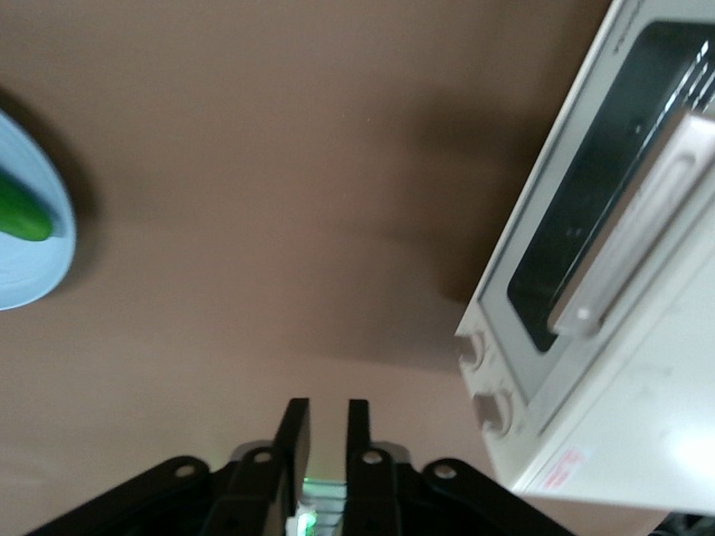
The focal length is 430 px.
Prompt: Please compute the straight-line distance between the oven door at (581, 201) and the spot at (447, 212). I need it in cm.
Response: 11.7 cm

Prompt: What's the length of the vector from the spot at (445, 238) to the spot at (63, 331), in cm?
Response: 42.0 cm

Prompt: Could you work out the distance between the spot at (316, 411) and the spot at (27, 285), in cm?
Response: 34.7 cm

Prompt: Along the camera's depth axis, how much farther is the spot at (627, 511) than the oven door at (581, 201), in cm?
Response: 39.6 cm

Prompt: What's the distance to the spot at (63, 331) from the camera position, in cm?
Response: 46.2 cm

